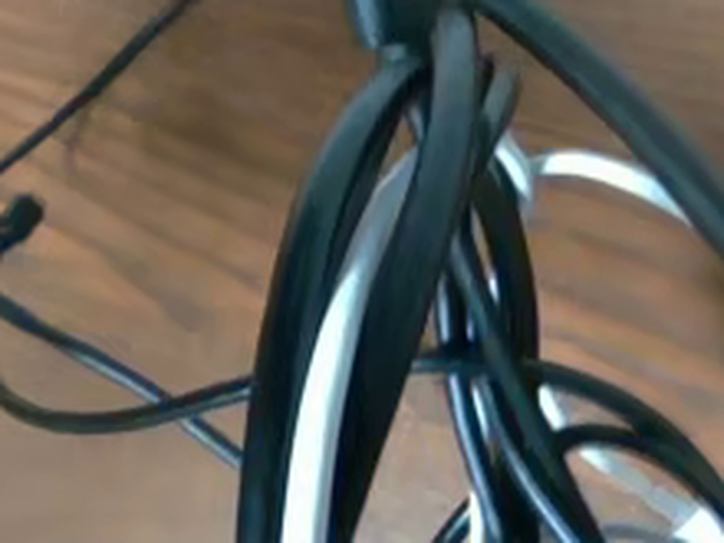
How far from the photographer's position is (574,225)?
30.8 cm

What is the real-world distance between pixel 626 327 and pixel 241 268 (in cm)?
12.0

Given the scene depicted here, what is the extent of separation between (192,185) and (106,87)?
5.7 cm

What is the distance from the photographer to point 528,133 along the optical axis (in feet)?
1.052

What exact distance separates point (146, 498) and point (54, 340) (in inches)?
2.62

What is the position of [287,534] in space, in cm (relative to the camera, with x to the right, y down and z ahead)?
(-0.6, 2.1, 8.6)

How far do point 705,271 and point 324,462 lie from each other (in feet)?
0.743

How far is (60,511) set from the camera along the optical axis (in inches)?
13.53

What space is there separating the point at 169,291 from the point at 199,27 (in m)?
0.095

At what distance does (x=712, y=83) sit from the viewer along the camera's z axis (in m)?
0.306

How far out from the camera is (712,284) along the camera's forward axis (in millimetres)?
292

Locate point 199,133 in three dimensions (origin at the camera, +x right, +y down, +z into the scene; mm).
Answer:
(-56, -47, 361)

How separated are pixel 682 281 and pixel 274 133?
0.136m

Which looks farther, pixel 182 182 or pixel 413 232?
pixel 182 182

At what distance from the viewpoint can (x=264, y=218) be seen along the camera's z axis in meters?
0.344

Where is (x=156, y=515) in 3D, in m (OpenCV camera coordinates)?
(-0.065, 0.077, 0.331)

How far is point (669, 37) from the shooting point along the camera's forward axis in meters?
0.313

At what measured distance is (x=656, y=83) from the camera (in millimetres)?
311

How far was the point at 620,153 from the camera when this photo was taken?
30.8 cm
